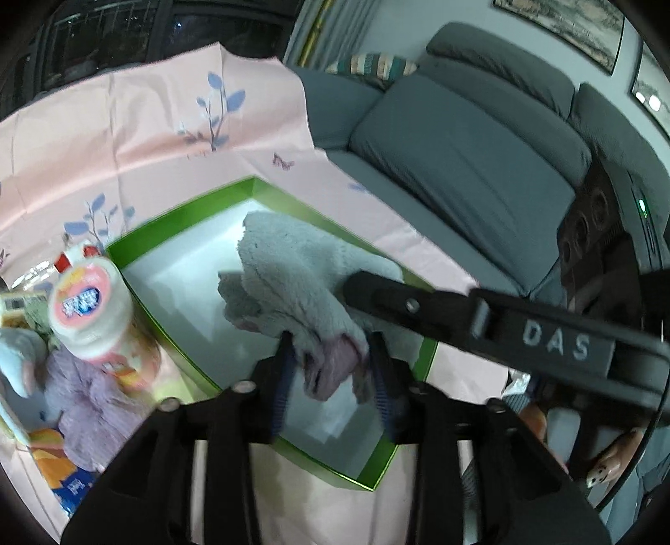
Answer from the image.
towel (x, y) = [293, 276]
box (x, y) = [179, 218]
